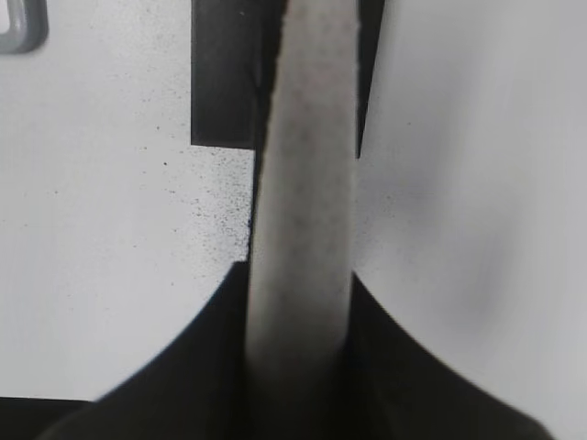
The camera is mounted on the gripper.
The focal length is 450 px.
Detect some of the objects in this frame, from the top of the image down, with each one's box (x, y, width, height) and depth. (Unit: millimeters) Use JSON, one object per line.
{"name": "gray plastic object", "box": [0, 0, 47, 54], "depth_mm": 181}
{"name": "black rectangular object", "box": [192, 0, 193, 151], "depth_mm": 190}
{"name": "black rectangular object", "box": [0, 398, 90, 42], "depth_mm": 264}

